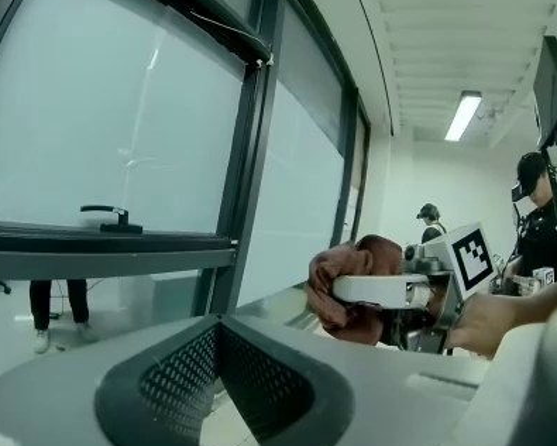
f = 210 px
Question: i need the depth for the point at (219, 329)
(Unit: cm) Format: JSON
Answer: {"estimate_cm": 9.6}

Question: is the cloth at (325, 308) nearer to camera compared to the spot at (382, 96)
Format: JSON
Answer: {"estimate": true}

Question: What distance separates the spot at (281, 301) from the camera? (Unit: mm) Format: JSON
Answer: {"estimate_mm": 1683}

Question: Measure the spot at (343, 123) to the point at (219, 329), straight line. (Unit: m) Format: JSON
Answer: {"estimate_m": 2.405}

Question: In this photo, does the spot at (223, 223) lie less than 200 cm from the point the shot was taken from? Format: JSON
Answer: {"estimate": true}

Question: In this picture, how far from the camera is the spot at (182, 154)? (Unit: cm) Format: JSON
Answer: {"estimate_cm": 62.5}

